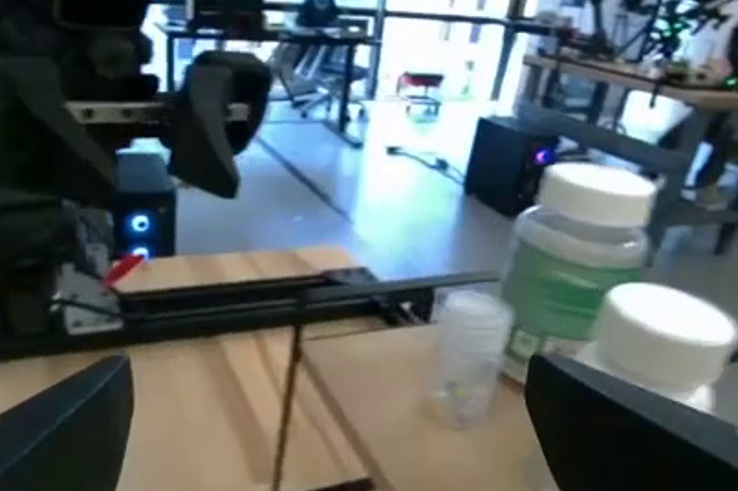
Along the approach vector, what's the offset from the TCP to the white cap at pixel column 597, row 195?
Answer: Looks like 17.4 centimetres.
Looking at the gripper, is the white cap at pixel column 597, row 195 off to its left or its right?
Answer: right
